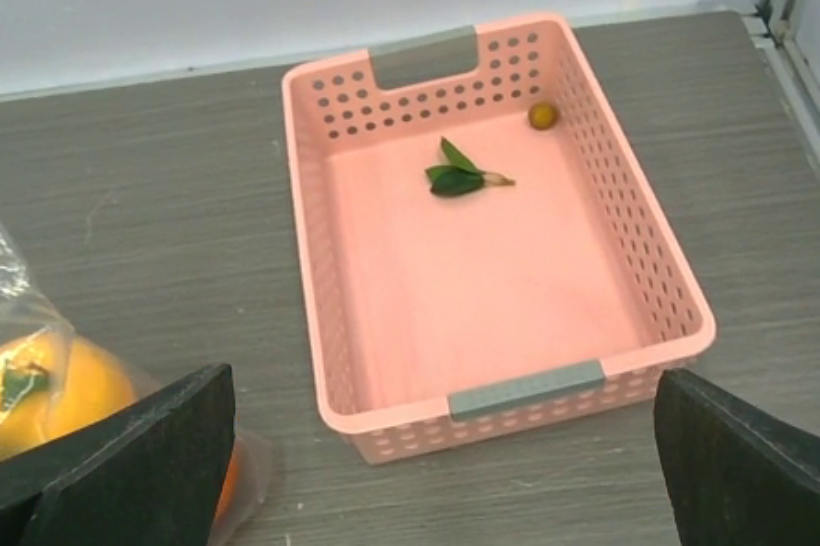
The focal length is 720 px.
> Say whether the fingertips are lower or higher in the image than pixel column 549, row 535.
higher
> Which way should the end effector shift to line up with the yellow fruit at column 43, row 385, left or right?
left
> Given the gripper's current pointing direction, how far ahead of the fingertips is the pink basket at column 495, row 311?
22.2 centimeters
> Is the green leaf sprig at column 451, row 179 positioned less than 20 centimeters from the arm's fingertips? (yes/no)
no
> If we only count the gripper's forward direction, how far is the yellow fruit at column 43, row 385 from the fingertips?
10.0 centimeters
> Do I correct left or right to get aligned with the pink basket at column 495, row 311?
right
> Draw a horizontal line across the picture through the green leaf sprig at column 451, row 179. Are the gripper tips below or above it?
below
